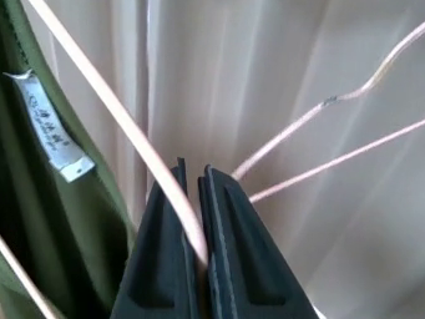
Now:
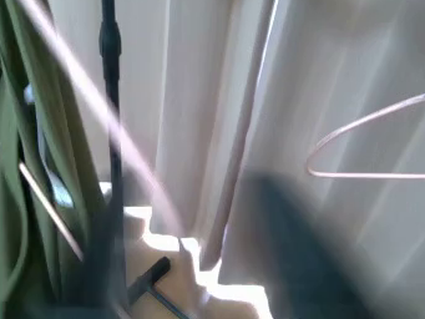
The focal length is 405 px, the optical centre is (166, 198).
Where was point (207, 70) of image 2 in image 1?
[90, 42]
